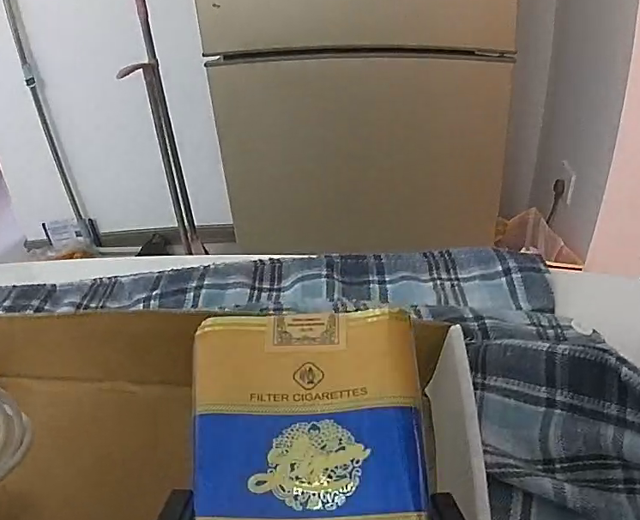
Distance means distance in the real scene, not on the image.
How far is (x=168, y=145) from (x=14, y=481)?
3.422 ft

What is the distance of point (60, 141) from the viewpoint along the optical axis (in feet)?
4.90

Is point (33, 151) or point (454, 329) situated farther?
point (33, 151)

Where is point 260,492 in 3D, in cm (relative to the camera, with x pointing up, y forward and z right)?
(-4.8, 10.2, -1.2)

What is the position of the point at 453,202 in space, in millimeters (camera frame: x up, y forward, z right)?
(114, 966, 247)

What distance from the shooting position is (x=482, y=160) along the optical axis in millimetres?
908

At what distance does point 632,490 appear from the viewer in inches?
6.03

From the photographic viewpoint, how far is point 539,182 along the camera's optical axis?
1.41 meters

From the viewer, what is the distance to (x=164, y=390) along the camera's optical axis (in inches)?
8.54

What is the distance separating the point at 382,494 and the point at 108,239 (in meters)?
1.77

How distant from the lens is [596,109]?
3.307ft

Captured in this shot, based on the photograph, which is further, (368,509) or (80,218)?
(80,218)

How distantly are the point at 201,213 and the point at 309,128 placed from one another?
2.594 feet

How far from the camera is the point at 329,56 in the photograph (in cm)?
83.2

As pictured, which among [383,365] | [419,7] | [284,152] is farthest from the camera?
[284,152]

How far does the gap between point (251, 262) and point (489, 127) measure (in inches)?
27.50

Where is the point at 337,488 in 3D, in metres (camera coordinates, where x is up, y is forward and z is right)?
(-0.047, 0.102, 0.004)

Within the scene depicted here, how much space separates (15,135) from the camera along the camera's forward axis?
4.833 ft

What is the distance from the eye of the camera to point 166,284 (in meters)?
0.28

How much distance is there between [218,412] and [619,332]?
22.9cm

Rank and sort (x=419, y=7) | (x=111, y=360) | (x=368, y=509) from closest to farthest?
1. (x=368, y=509)
2. (x=111, y=360)
3. (x=419, y=7)

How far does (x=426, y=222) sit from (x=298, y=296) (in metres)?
0.77

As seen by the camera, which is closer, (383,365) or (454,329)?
(383,365)
